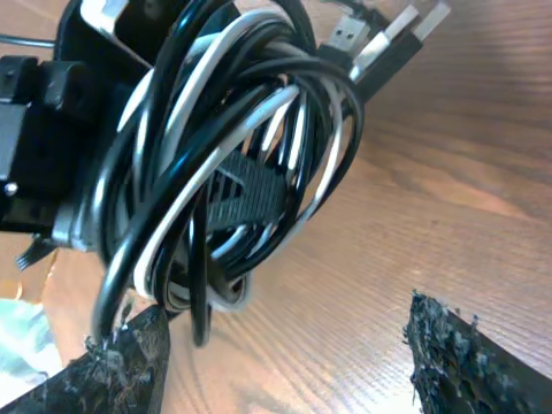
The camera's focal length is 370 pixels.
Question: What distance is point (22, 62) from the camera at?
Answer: 12.9 cm

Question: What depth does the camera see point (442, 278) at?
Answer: 23.5 cm

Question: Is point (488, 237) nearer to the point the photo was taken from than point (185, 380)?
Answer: yes

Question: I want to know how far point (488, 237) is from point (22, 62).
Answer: 24.5 cm

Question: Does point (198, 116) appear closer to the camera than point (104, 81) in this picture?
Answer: yes

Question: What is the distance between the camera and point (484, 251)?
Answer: 22.2 cm

